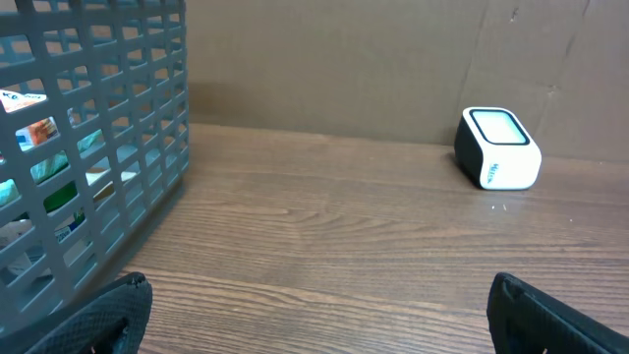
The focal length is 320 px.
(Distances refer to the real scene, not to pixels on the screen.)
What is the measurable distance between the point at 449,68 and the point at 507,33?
9.7 centimetres

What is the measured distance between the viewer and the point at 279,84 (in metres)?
0.610

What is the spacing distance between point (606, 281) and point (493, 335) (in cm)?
35.4

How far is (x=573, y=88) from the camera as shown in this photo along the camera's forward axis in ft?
1.752

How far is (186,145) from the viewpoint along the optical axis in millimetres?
398

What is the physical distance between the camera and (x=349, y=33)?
0.548m

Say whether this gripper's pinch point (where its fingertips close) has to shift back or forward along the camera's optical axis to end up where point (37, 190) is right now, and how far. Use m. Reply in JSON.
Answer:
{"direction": "forward", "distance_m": 0.094}

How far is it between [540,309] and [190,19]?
2.163 feet

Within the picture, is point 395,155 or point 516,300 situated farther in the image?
point 395,155

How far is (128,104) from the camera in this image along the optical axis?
0.263 meters

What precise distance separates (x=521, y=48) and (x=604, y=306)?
402 mm

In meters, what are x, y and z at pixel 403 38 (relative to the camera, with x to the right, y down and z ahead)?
(0.148, -0.235, 0.538)

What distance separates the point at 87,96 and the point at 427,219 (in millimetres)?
370

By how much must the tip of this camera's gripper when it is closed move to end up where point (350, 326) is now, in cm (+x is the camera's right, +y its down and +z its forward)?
(3.0, 9.3, 17.5)

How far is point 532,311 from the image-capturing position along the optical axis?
73 mm

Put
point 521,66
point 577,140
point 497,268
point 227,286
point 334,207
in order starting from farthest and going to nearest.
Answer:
point 577,140
point 521,66
point 334,207
point 497,268
point 227,286

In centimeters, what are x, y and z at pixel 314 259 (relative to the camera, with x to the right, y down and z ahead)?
(-0.1, 8.6, 33.7)

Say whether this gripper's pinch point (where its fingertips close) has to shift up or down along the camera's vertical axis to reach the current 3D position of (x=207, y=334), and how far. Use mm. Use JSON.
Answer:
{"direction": "down", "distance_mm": 94}

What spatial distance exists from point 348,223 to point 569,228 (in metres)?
0.283

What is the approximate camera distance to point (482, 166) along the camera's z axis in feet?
1.508

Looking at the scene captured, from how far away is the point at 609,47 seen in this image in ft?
1.634

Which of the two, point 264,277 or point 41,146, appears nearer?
point 41,146

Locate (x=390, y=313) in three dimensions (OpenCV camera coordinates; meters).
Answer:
(0.067, 0.121, 0.284)

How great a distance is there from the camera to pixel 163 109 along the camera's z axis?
0.319 meters

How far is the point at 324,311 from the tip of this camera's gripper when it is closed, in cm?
20.6

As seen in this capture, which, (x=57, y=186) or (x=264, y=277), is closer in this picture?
(x=57, y=186)

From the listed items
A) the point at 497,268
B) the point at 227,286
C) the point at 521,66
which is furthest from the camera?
the point at 521,66
